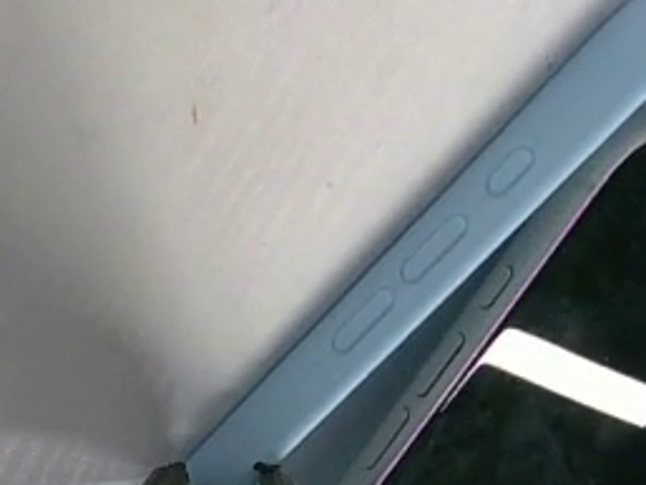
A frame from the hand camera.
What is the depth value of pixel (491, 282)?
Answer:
139 mm
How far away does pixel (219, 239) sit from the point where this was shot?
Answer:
118 mm
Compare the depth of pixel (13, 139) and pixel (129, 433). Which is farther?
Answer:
pixel (129, 433)
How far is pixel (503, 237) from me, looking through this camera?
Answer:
131 mm
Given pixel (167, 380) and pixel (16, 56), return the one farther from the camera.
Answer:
pixel (167, 380)
